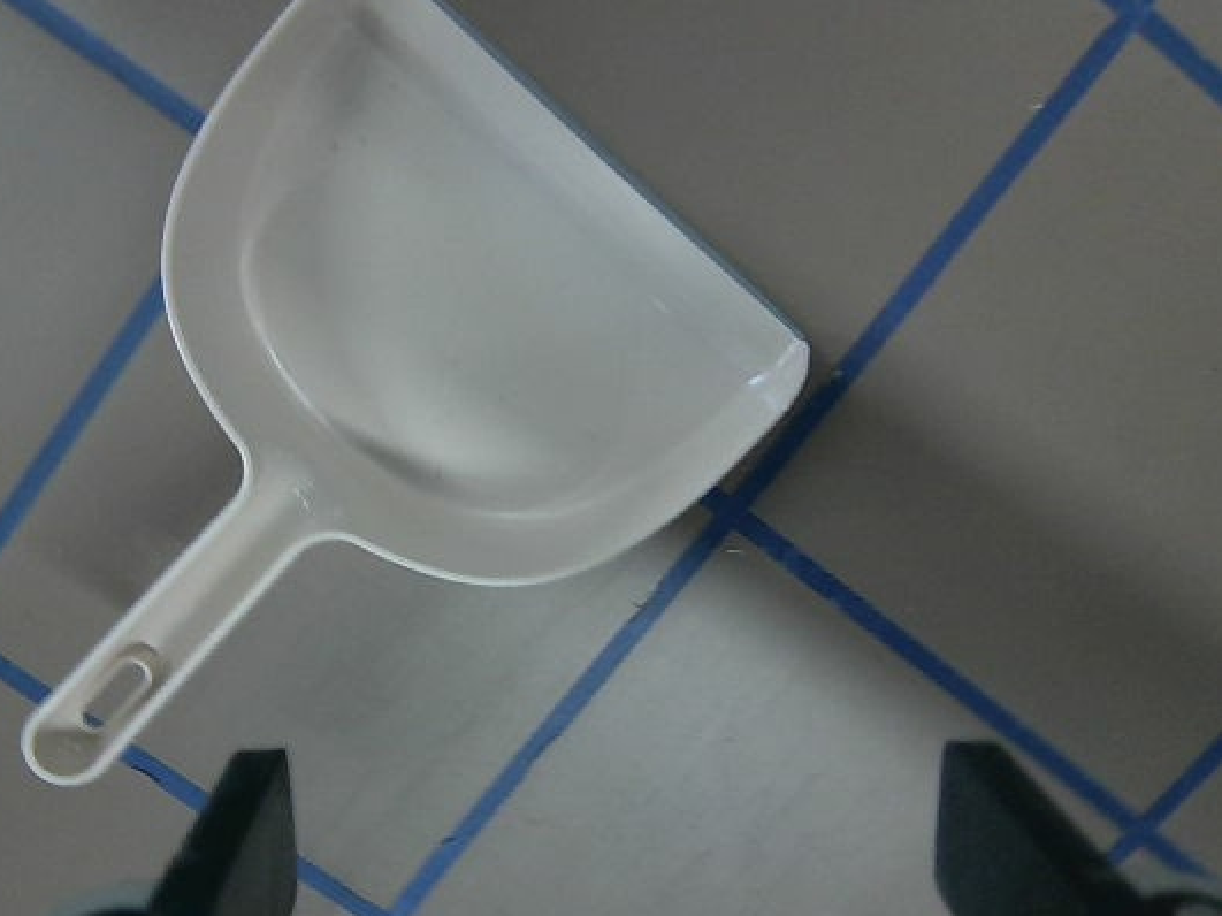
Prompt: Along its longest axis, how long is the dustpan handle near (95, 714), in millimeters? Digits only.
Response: 141

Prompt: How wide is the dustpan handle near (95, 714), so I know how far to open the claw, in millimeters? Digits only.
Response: 31

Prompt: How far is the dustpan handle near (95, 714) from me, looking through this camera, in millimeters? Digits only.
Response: 402

